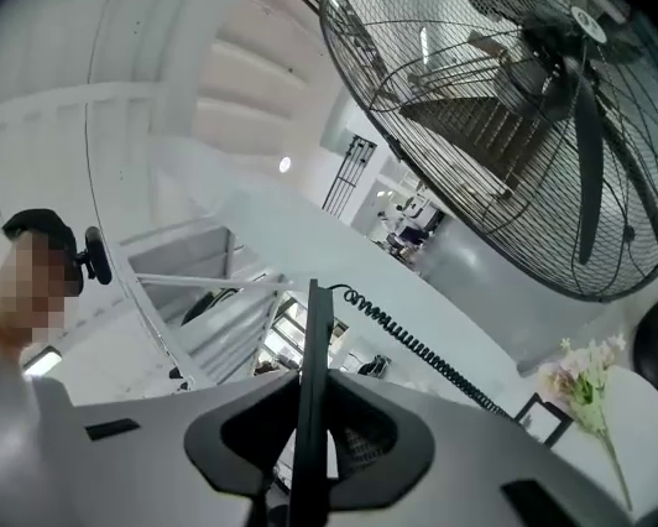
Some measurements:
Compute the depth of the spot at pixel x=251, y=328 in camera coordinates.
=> Approx. 99.0 centimetres
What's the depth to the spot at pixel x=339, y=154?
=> Approx. 560.8 centimetres
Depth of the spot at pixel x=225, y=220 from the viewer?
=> Approx. 76.3 centimetres
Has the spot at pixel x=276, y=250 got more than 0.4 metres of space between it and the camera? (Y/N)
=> Y
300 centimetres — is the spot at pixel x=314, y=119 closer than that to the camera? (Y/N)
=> N
